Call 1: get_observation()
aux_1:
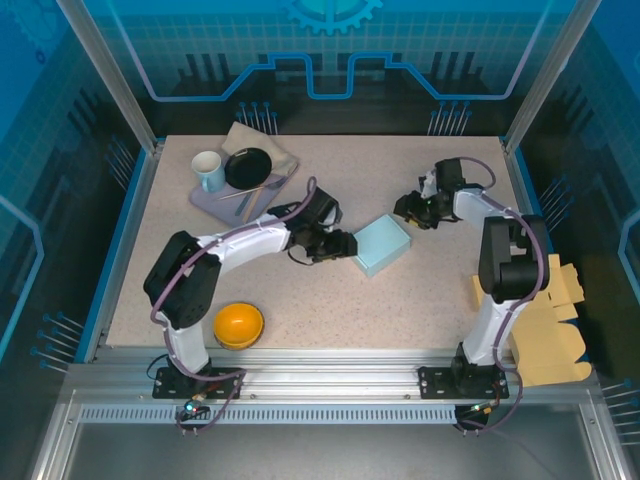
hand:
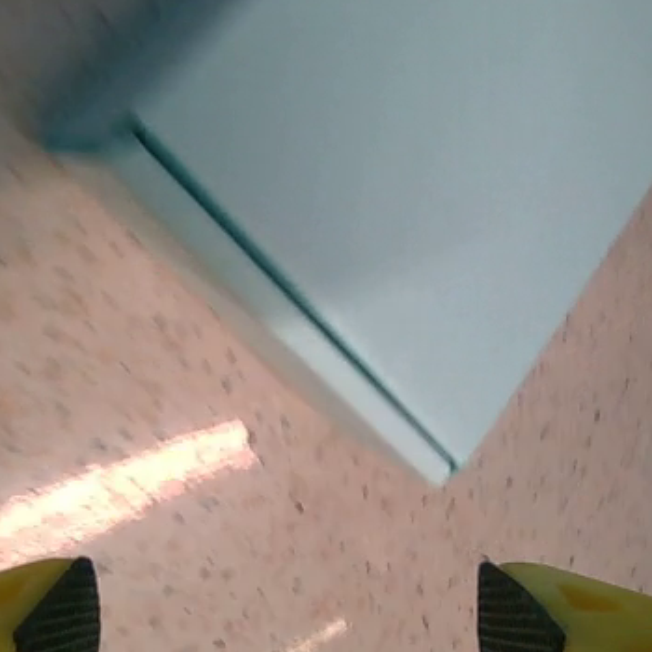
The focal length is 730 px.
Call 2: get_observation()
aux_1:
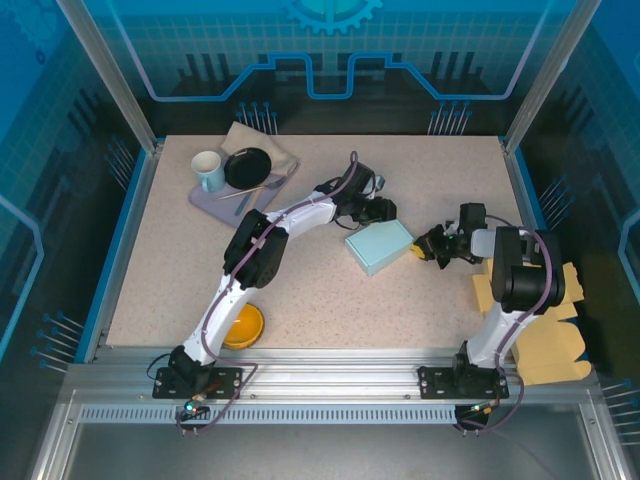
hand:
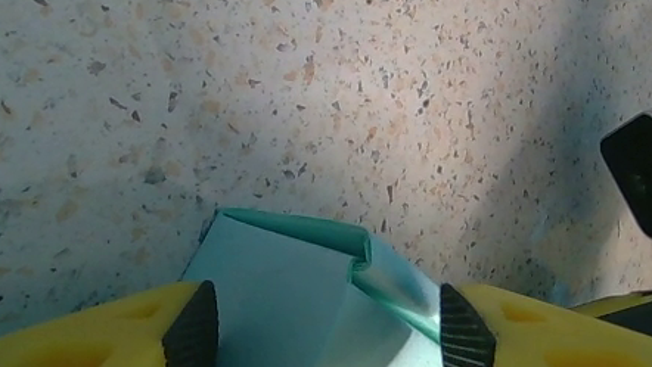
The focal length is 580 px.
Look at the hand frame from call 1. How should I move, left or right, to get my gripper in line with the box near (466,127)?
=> right
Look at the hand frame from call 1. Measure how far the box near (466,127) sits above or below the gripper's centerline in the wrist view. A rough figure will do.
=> up by 4 cm
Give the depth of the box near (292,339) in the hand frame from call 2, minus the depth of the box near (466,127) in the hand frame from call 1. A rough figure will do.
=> -5 cm
